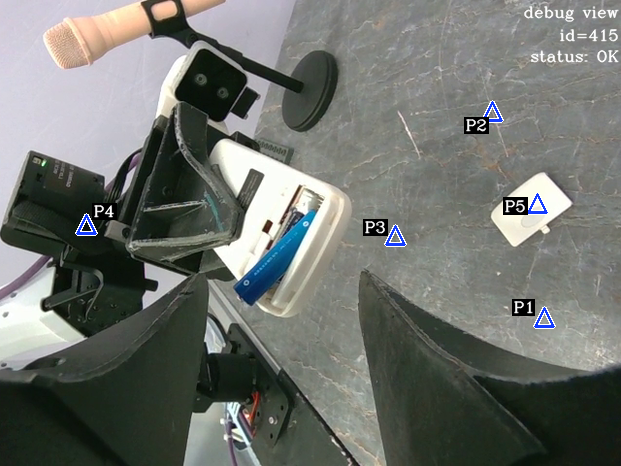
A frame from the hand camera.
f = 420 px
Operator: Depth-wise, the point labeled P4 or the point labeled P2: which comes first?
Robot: the point labeled P4
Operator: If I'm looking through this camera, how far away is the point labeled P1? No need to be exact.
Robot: 29cm
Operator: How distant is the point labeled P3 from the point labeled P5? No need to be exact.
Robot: 14cm
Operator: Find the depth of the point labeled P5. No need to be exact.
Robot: 31cm
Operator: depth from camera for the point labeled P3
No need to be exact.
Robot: 42cm
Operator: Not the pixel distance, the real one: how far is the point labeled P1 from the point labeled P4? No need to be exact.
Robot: 33cm
